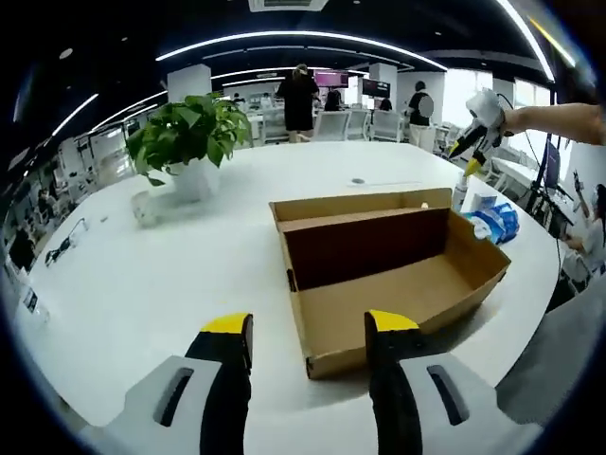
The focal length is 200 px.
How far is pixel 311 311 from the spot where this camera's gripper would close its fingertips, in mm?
132

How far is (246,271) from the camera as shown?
301 millimetres

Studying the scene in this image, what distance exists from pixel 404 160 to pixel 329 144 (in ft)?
1.334

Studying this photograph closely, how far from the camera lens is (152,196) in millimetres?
564

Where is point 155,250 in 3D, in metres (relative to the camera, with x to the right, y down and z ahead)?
(-0.333, 0.055, 0.335)

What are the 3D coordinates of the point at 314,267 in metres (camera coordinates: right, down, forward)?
(0.006, 0.058, 0.269)

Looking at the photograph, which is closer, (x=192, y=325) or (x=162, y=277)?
(x=192, y=325)

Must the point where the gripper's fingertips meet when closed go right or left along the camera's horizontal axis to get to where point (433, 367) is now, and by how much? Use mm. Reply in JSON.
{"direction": "right", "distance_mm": 49}

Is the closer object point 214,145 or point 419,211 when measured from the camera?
point 419,211

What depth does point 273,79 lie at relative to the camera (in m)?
5.153

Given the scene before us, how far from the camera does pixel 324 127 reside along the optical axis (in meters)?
1.977

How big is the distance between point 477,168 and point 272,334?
1.594 feet

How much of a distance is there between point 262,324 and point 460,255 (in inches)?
12.95

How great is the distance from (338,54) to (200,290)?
6.666 metres

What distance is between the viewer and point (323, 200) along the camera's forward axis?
397 mm

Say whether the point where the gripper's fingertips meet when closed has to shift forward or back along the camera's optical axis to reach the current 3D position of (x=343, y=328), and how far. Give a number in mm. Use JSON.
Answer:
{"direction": "forward", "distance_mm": 96}

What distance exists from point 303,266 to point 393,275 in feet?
0.465

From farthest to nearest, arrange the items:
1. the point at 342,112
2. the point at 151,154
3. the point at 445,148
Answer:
the point at 445,148, the point at 342,112, the point at 151,154

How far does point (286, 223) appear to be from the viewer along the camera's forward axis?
14.71 inches

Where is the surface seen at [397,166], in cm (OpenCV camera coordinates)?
(34.7, -23.5, 72.3)

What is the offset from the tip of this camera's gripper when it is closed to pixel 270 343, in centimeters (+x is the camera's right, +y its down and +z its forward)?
(-4.5, 9.1, 8.1)

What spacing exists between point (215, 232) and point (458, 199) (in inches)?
22.02

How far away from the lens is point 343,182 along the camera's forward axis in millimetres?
576

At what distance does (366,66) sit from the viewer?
16.738 feet

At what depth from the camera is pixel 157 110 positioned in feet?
1.067

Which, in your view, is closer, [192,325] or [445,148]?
[192,325]

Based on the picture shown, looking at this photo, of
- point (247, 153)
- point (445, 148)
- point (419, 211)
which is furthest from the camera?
point (445, 148)
